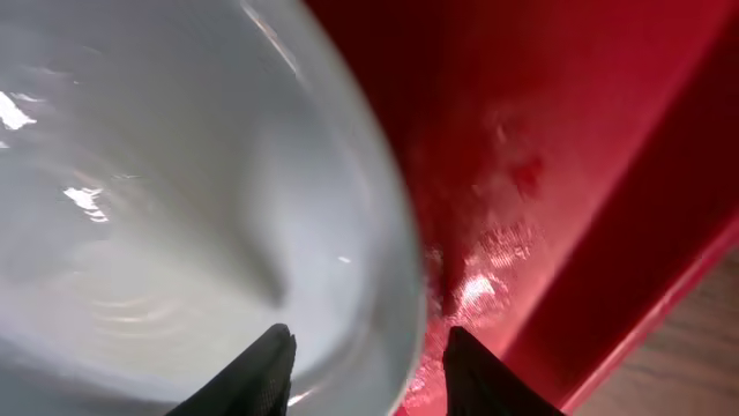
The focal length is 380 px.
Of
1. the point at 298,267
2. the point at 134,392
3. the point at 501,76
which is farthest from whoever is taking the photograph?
the point at 134,392

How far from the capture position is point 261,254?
0.110m

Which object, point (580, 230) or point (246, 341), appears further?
point (246, 341)

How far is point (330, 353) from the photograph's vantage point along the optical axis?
12.3 cm

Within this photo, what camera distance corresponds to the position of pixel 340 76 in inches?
3.18

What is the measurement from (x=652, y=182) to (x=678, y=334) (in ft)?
0.167

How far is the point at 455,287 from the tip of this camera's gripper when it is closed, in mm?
29

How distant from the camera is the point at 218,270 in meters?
0.116

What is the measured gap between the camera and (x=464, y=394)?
0.077 metres

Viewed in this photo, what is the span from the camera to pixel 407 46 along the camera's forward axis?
0.075 meters

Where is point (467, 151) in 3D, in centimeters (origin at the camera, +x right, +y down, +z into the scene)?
(2.3, -1.2, 8.4)

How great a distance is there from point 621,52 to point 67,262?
0.533ft

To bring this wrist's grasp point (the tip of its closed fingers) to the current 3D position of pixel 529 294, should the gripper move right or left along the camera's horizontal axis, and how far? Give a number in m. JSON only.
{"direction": "right", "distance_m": 0.043}

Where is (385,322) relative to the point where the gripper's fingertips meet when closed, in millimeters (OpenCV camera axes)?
(6, 0, 18)

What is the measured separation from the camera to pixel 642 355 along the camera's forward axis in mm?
106

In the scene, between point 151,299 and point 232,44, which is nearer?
point 232,44

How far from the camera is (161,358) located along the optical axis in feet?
0.460

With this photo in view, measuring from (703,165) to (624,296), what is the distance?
3.6 centimetres

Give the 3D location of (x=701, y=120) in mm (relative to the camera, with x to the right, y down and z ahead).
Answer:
(65, -17, 72)

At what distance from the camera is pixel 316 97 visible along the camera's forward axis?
83mm

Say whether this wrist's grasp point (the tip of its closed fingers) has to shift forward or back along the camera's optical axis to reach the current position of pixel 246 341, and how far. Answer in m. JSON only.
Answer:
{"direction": "forward", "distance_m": 0.034}

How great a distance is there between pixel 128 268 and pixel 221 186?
5.0 centimetres

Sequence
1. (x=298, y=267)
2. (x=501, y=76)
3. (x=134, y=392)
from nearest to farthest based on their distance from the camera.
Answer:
1. (x=501, y=76)
2. (x=298, y=267)
3. (x=134, y=392)

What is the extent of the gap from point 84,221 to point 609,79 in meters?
0.142

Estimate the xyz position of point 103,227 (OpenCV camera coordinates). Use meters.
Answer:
(-0.081, 0.006, 0.114)

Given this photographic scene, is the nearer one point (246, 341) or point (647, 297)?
point (647, 297)

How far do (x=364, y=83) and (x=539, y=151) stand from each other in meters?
0.040
